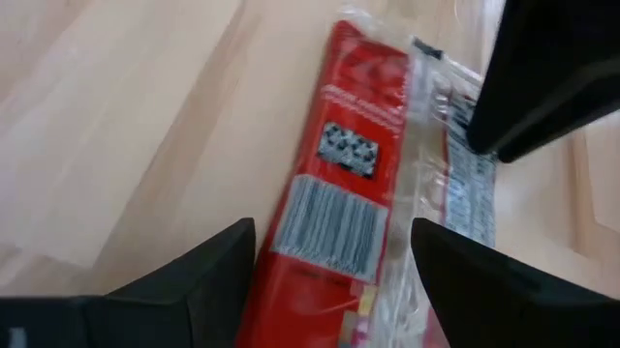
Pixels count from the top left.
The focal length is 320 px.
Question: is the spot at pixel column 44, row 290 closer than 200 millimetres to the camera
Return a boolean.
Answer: True

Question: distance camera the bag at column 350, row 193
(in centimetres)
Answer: 11.6 centimetres.

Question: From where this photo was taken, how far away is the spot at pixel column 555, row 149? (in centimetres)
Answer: 19.6 centimetres.

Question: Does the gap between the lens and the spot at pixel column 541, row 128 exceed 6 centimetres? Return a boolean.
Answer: True

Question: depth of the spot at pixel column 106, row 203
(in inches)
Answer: 3.7 inches.

